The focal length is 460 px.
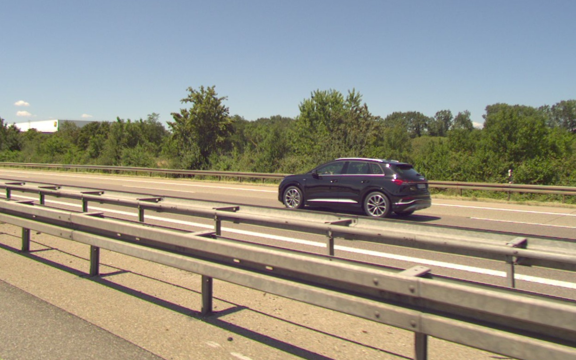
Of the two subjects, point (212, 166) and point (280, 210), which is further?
point (212, 166)

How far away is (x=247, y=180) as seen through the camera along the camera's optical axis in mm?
32834

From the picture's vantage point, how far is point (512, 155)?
76.2 feet

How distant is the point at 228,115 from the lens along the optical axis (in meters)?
37.2

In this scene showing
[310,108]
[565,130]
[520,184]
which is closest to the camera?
[520,184]

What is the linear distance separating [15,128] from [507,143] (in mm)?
65723

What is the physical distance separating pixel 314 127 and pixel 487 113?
1228 cm

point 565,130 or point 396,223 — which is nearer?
point 396,223

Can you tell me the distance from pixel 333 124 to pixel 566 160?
13.3 m

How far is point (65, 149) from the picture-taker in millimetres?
55431

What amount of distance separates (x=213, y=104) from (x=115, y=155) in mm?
13055

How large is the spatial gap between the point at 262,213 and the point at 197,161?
76.4ft

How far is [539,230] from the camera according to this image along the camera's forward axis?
11.0m

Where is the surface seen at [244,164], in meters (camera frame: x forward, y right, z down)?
(34.76, -3.28, -1.14)

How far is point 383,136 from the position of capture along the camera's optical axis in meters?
28.6

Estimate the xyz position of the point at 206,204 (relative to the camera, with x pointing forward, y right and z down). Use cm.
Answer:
(1580, -278, 81)

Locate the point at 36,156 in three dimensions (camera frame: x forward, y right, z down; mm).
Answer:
(56718, -31688, -2916)

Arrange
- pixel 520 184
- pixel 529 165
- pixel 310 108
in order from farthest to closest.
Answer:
pixel 310 108, pixel 529 165, pixel 520 184

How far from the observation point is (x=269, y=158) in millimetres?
32198

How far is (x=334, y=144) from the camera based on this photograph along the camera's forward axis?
96.4ft

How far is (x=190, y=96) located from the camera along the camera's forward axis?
1481 inches

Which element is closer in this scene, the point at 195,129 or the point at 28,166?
the point at 195,129

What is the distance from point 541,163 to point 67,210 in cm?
2048
